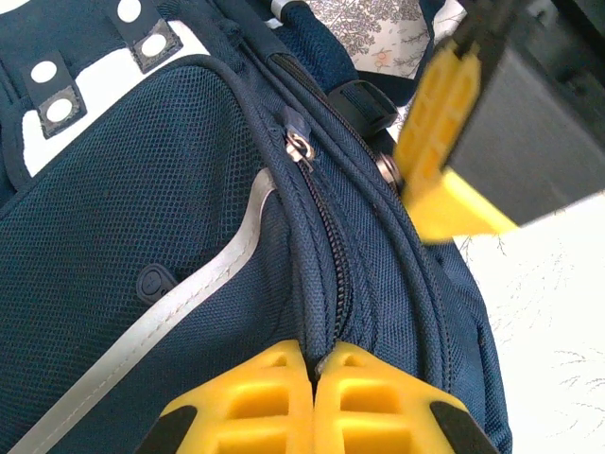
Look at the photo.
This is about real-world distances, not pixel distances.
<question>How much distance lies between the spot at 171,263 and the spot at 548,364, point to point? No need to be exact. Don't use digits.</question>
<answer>Two hundred forty-one millimetres</answer>
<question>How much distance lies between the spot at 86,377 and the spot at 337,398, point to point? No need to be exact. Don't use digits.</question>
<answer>One hundred millimetres</answer>
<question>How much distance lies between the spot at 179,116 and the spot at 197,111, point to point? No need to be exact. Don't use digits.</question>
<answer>Seven millimetres</answer>
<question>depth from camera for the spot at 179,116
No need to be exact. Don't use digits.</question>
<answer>One hundred thirty-six millimetres</answer>
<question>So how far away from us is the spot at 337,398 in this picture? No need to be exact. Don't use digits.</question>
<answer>Sixty-six millimetres</answer>
